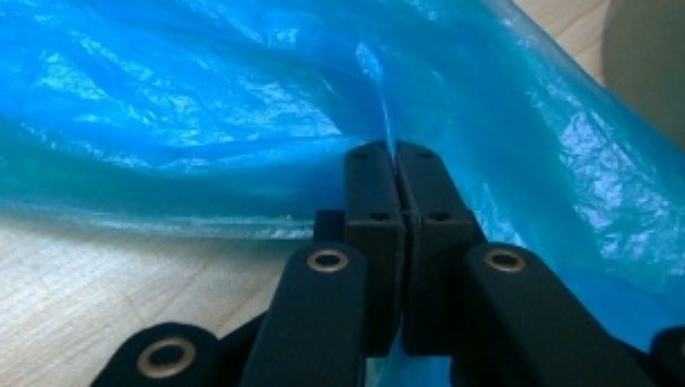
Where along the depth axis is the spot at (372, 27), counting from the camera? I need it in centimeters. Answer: Around 13 centimeters
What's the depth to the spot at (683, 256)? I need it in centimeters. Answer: Around 12 centimeters
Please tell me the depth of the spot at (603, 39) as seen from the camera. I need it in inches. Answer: Around 6 inches
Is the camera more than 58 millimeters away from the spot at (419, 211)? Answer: Yes
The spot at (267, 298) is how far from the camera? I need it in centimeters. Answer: Around 13 centimeters
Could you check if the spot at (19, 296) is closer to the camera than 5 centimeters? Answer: No
